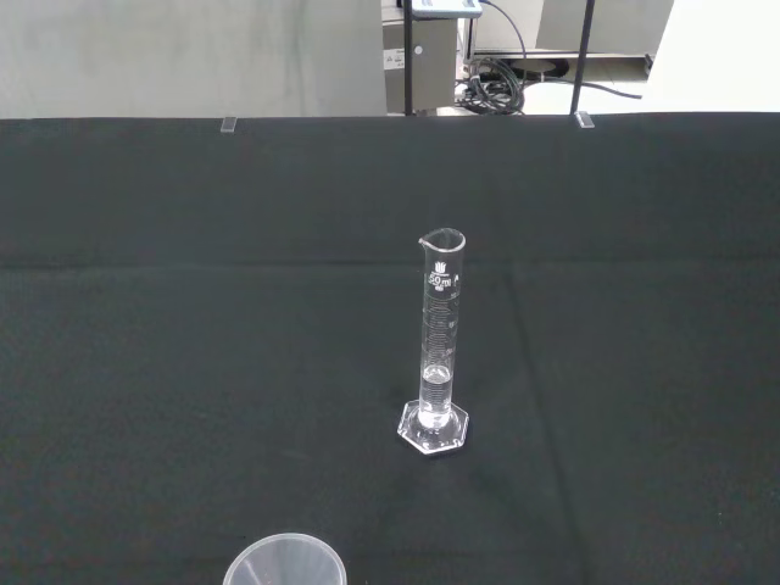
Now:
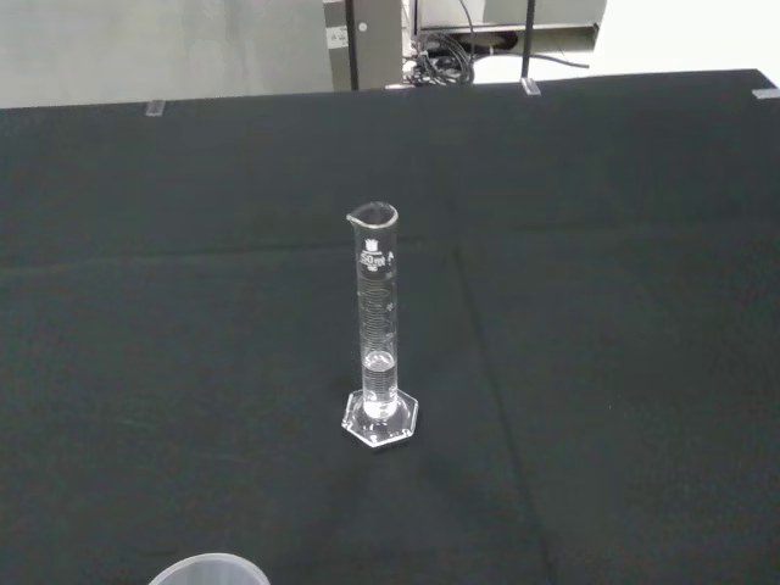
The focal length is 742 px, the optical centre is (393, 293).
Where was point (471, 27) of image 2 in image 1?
[523, 53]
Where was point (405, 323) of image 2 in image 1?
[462, 340]
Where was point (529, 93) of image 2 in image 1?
[583, 126]
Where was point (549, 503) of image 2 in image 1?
[588, 517]
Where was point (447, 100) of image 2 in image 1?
[503, 130]
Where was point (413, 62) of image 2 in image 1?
[465, 85]
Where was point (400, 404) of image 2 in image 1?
[452, 415]
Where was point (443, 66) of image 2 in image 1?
[493, 90]
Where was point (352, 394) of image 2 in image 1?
[408, 403]
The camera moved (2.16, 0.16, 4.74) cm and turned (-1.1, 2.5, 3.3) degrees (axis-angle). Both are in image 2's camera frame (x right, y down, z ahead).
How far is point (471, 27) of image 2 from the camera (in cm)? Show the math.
Match in image 1: (523, 53)
Lens distortion: small
Corrected for the turn = (523, 53) rotated by (1.1, -2.5, -3.3) degrees = (476, 33)
Disparity in y = 33 − 27 = 6 px, too small to triangulate
Estimated depth ≈ 281.9 cm
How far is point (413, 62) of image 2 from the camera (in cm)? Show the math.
Match in image 1: (465, 85)
Lens distortion: small
Corrected for the turn = (465, 85) rotated by (1.1, -2.5, -3.3) degrees = (420, 67)
Disparity in x = 420 − 413 = 7 px, too small to triangulate
Estimated depth ≈ 268.6 cm
